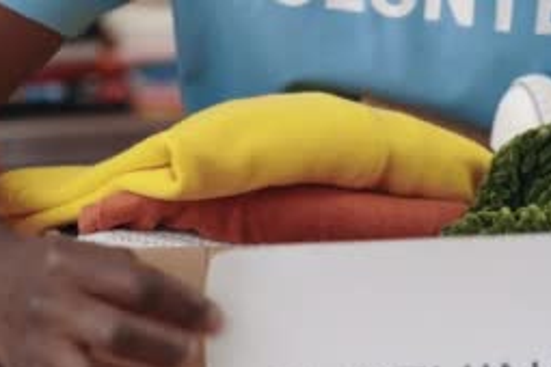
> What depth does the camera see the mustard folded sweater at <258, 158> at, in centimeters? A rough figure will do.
221 centimetres.
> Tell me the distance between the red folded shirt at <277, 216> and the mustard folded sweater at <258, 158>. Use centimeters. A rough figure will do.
6 centimetres.
